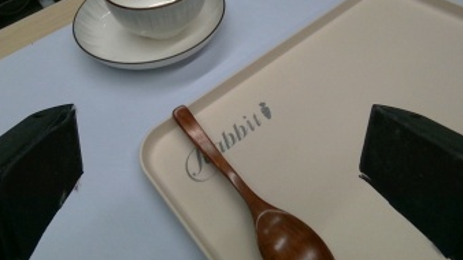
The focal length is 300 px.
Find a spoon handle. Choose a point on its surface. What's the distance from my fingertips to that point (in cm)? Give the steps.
Where the fingertips would meet: pixel (226, 120), depth ≈ 11.2 cm
Spoon handle: pixel (184, 118), depth ≈ 27.5 cm
Ahead = object depth − fingertip depth = 27.5 − 11.2 = 16.3 cm
Right of the fingertips ≈ -2.5 cm
Down from the fingertips ≈ 0.1 cm
Distance = √(ahead² + right² + down²) = √(16.3² + (-2.5)² + 0.1²) = 16.5 cm
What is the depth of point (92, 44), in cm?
34.7
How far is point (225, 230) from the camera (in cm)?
22.7
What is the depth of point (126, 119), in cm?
29.8
